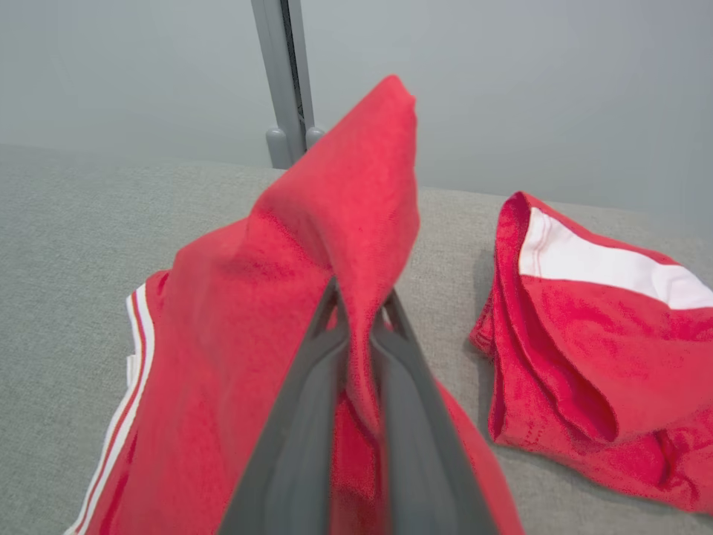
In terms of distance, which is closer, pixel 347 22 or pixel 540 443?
pixel 540 443

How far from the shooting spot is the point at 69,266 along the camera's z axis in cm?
28.4

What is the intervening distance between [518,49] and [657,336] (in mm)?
442

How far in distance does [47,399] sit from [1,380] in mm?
40

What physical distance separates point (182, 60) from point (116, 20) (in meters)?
0.11

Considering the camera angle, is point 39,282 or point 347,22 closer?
point 39,282

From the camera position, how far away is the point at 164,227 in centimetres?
31.3

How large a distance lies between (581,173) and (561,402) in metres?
0.55

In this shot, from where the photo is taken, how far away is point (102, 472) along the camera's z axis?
190 millimetres

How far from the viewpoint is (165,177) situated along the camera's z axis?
1.213 ft

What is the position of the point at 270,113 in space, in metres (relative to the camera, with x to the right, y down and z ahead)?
(-0.149, -0.269, 0.637)

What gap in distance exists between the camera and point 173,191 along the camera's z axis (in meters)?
0.35

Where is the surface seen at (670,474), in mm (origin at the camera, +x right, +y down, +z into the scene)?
(149, 99, 167)

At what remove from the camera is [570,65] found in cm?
48.1

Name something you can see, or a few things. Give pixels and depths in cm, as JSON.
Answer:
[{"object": "white panel", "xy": [601, 267], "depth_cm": 22.2}]

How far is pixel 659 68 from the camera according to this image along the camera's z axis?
0.46 meters

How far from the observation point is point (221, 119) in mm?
667

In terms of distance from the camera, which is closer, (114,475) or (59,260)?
(114,475)
